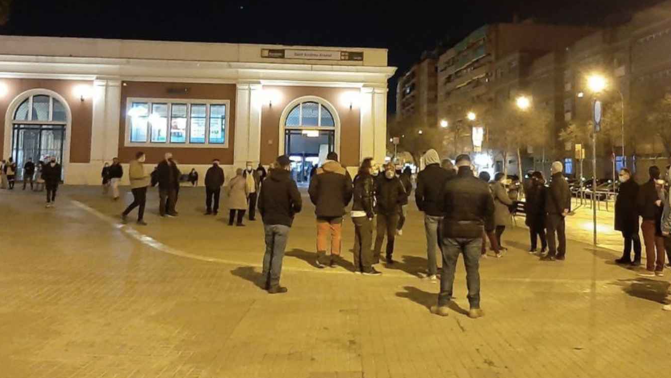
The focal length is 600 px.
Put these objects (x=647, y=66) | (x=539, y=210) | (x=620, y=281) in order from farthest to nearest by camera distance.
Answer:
(x=647, y=66) > (x=539, y=210) > (x=620, y=281)

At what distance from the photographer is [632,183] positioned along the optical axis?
10.9 meters

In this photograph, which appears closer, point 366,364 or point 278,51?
point 366,364

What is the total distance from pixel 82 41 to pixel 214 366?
120 feet

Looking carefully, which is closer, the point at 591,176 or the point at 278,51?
the point at 278,51

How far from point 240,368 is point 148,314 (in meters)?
2.30

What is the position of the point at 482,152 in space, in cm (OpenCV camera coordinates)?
(1632, -402, 6611)

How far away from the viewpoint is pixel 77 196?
87.1 feet

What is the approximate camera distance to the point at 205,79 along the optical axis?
1473 inches

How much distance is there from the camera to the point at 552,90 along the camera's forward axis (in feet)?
229

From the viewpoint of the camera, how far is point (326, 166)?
393 inches

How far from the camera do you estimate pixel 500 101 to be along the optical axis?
257 feet

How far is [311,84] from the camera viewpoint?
37386 mm

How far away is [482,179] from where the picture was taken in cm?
830

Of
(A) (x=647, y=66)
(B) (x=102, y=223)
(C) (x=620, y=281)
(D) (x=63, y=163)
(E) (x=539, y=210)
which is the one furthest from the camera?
(A) (x=647, y=66)

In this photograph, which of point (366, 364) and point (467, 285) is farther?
point (467, 285)

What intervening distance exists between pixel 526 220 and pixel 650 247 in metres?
2.79

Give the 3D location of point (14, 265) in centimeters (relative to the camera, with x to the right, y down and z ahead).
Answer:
(-524, 125, 996)

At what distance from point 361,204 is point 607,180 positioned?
137 ft

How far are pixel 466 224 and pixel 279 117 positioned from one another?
31.4 m

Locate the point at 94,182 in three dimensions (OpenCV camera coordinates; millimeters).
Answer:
(-14589, -383, 36980)

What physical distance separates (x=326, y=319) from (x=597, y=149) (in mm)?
58850

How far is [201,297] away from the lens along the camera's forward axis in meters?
8.04
